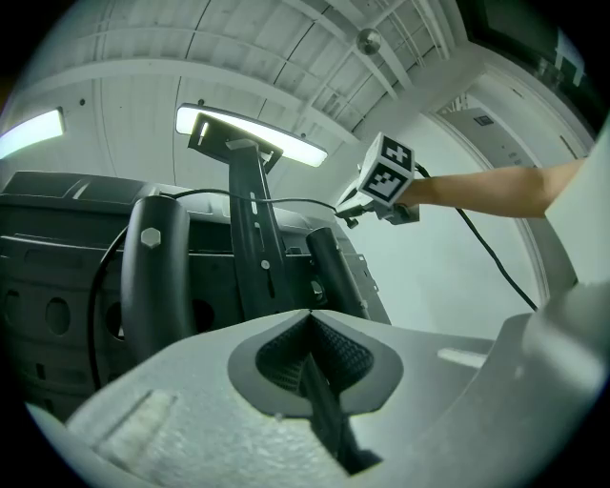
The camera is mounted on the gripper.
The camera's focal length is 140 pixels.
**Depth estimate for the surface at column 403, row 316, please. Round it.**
I'd say 105 centimetres.

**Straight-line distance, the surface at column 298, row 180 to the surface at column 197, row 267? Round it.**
Estimated: 191 centimetres.

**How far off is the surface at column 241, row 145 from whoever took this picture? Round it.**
I'd say 25 centimetres.

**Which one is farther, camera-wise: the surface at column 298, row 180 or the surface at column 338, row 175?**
That's the surface at column 298, row 180.

